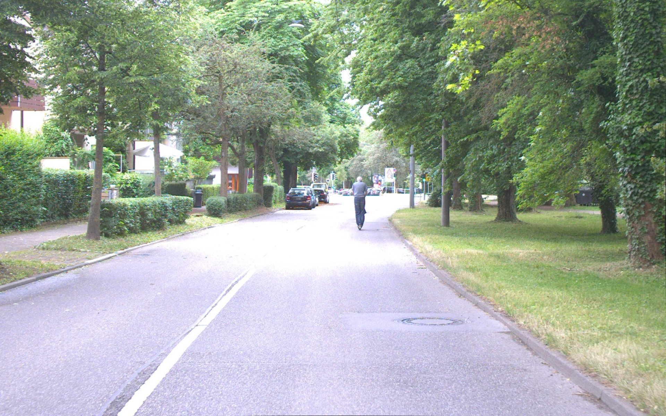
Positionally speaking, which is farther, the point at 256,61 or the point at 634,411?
the point at 256,61

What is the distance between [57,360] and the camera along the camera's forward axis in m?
10.5

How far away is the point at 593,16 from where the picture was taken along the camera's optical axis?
22.0 meters

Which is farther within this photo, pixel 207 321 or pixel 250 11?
pixel 250 11

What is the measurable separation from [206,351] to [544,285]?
7115mm

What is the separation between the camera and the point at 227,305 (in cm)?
1522

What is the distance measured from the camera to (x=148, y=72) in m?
28.8

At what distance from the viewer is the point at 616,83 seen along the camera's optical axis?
22.0m

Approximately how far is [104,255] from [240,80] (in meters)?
37.3

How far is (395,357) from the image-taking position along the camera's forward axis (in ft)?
34.9

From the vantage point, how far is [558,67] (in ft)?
68.1

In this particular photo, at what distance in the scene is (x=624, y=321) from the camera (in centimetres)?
1255

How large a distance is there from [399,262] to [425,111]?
14.0 m

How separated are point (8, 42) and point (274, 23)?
4900 cm

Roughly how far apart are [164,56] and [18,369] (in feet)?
58.7

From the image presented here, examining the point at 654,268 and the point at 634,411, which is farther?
the point at 654,268

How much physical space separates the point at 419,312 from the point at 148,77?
51.3 feet

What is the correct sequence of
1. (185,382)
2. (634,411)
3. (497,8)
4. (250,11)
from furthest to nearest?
(250,11), (497,8), (185,382), (634,411)

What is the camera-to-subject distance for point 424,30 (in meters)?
37.3

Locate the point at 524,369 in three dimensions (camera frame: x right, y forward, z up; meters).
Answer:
(1.64, 10.08, -1.40)

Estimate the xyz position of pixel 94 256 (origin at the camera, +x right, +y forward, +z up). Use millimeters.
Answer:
(-4958, 24924, -1090)

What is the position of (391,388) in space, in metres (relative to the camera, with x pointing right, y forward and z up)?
(0.46, 9.05, -1.40)

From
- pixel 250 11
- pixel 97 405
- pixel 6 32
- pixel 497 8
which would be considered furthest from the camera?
pixel 250 11
